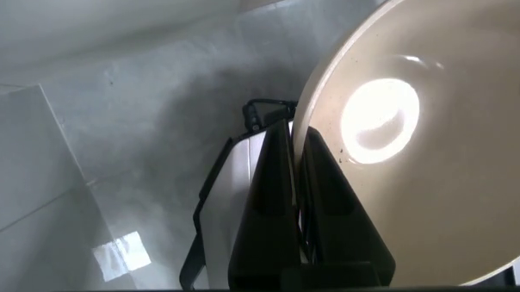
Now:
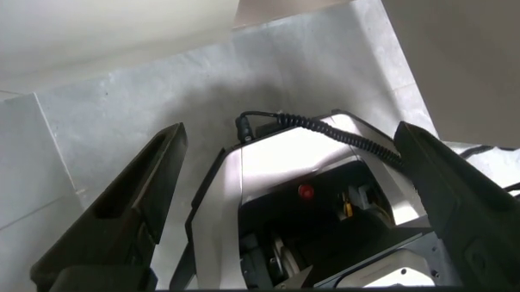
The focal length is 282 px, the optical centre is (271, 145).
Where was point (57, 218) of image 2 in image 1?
[68, 209]
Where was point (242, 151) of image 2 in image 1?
[250, 140]
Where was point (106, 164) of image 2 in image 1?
[114, 154]
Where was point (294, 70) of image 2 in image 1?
[304, 52]
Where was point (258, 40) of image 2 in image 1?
[266, 21]
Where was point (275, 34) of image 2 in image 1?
[283, 14]
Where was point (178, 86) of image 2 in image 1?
[184, 73]
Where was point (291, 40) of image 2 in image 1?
[301, 21]
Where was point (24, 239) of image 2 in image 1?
[35, 231]
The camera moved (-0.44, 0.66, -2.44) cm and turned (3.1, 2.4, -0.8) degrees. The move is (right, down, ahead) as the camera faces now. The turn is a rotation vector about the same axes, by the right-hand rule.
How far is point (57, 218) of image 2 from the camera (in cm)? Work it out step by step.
Match in image 1: (68, 209)
Lens distortion: small
With the camera's turn undone = (68, 209) rotated by (-3.1, -2.4, 0.8) degrees = (45, 225)
Shift in x = 45 - 57 = -12 px
Pixels from centre = 45 - 271 = -226 px
Depth = (focal length · move right - pixels from centre · move ahead) / shift = (282 · (-0.44) - (-226) · (-2.44)) / (-12) = (-124.08 - 551.44) / (-12) = -675.52 / (-12) = 56.3 cm
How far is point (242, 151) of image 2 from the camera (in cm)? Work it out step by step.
Match in image 1: (250, 140)
Lens distortion: small
With the camera's turn undone = (250, 140) rotated by (-3.1, -2.4, 0.8) degrees = (238, 155)
Shift in x = 238 - 242 = -4 px, too small to triangulate
Depth ≈ 47.1 cm
